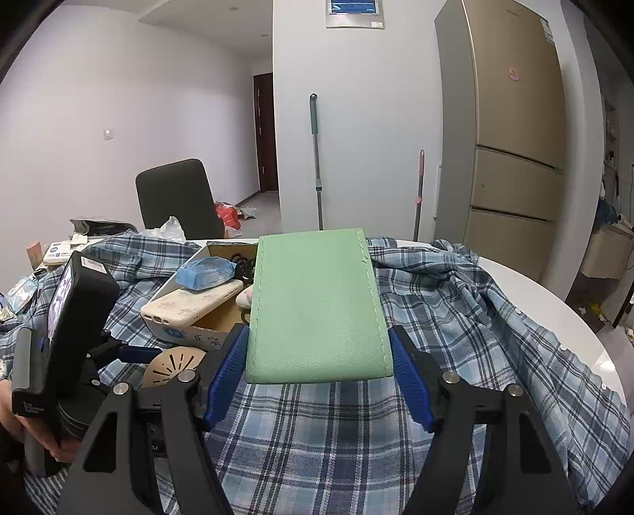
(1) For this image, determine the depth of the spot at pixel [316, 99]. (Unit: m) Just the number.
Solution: 1.121
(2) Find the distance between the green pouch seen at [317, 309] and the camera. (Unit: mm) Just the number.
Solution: 123
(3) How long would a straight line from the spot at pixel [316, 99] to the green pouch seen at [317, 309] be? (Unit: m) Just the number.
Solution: 1.368
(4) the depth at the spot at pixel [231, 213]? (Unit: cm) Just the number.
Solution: 247.1
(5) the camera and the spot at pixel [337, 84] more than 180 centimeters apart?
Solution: no
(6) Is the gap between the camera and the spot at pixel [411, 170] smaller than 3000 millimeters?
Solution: yes
